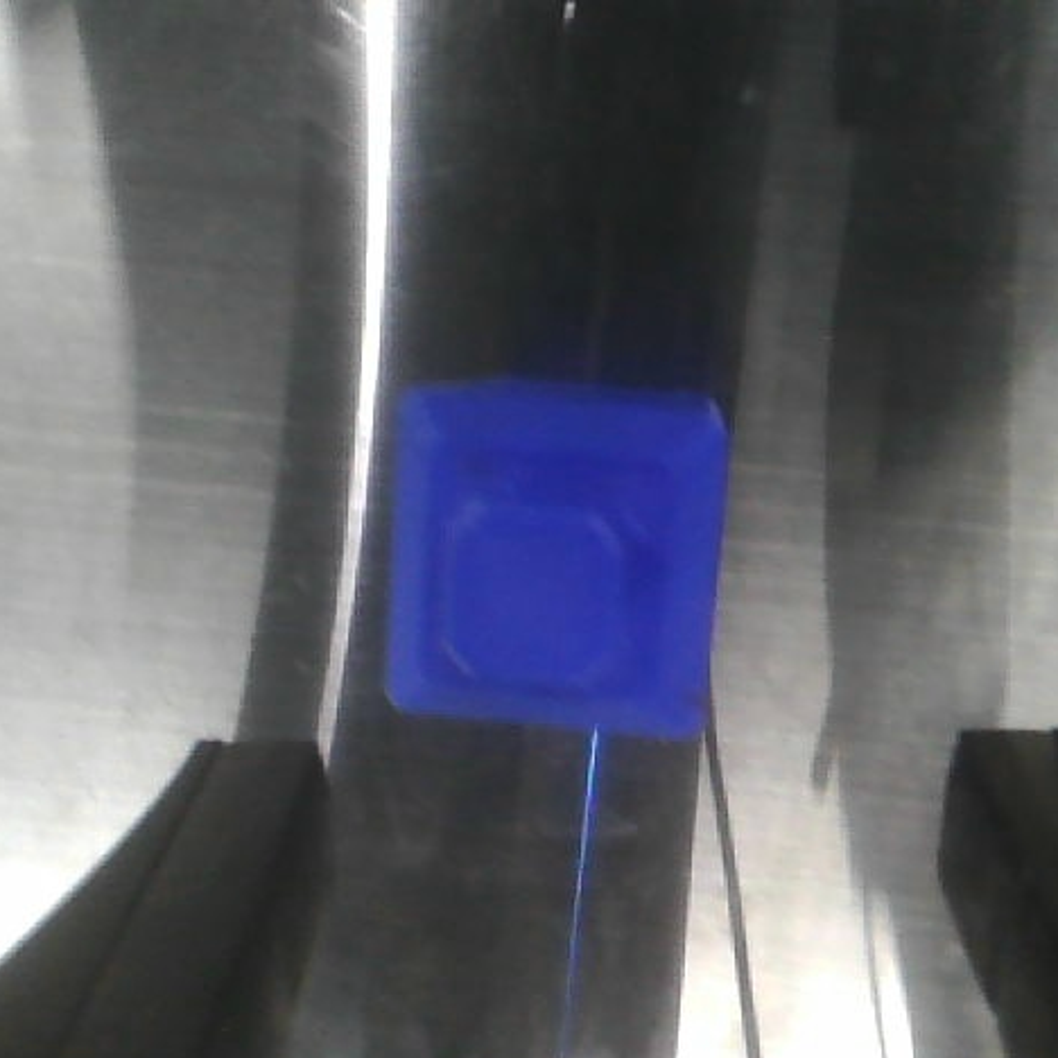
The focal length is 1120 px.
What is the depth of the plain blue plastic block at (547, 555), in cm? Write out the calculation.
True size: about 4.5 cm
Endpoints: (393, 544), (718, 568)
Size in the image = sqrt((718 - 393)^2 + (568 - 544)^2) = 326 px
Distance from the camera = focal length * true size / size in the image = 1120 * 4.5 / 326 = 15.5 cm
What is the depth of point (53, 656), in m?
0.234
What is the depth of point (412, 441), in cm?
15.5
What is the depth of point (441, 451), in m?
0.151
